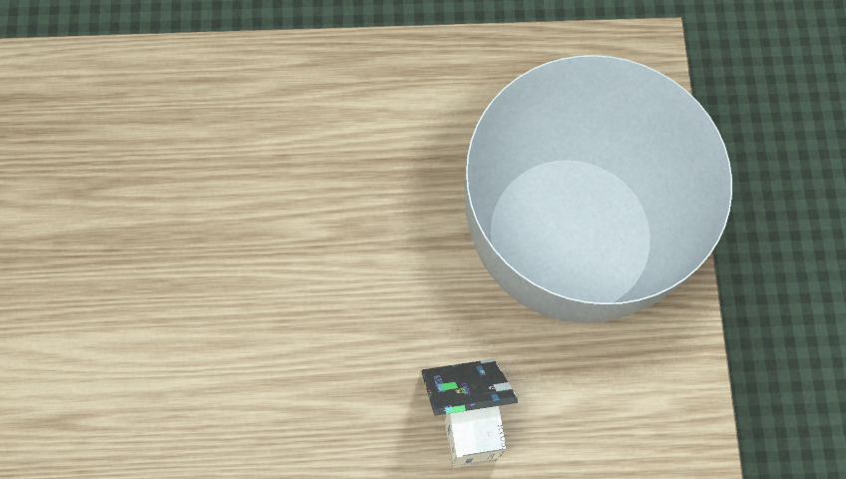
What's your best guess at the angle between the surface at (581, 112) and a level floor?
77°
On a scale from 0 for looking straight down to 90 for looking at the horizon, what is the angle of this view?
18°
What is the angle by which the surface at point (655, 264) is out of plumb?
25°
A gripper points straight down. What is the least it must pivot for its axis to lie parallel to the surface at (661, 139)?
9°
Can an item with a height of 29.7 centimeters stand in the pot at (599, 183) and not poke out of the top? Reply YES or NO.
NO
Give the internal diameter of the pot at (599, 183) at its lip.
24.3 centimeters
